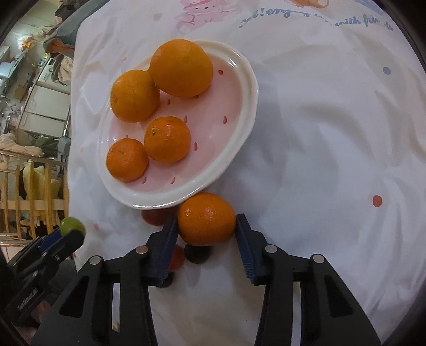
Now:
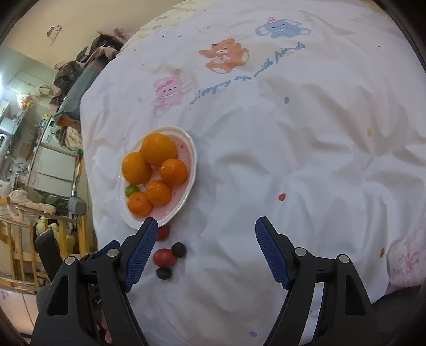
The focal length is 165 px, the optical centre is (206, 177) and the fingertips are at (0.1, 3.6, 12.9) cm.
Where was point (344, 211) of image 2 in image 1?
out of view
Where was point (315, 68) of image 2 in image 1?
out of view
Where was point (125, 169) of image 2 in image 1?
[115, 96]
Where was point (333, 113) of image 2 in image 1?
out of view
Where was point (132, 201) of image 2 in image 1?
[114, 156]
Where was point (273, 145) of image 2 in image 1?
[375, 118]
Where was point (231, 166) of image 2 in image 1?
[320, 125]
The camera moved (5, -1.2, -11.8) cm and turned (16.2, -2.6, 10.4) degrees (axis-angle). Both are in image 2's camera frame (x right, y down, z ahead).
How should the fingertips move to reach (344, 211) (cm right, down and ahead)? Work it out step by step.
Same point in image 1: out of view, so can't triangulate
Estimated depth ≈ 12.8 cm
Right of the camera ≈ 14.8 cm
Down from the camera ≈ 3.7 cm
From the fingertips = (right, down, depth) - fingertips = (14.8, 3.7, 12.8) - (0.1, 3.6, 12.9) = (14.7, 0.1, -0.1) cm
Would closing now pinch that exact spot? no
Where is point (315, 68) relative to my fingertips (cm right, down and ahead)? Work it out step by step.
Same point in image 1: out of view, so can't triangulate
Estimated depth ≈ 17.0 cm
Right of the camera ≈ 16.7 cm
Down from the camera ≈ -16.7 cm
From the fingertips = (right, down, depth) - fingertips = (16.7, -16.7, 17.0) - (0.1, 3.6, 12.9) = (16.6, -20.3, 4.1) cm
Would closing now pinch that exact spot? no
